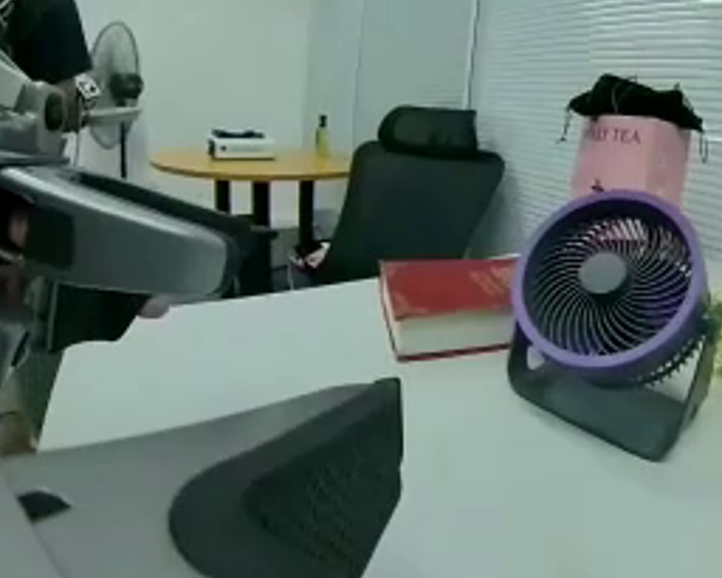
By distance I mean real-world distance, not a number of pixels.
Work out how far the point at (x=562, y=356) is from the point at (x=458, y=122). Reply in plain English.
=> Close to 1130 mm.
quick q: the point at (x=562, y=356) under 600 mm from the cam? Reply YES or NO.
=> YES
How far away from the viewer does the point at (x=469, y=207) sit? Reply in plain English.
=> About 1225 mm from the camera.
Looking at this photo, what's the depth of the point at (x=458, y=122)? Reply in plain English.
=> Estimated at 1244 mm.
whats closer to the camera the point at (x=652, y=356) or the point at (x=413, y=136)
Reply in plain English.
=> The point at (x=652, y=356), by the look of it.
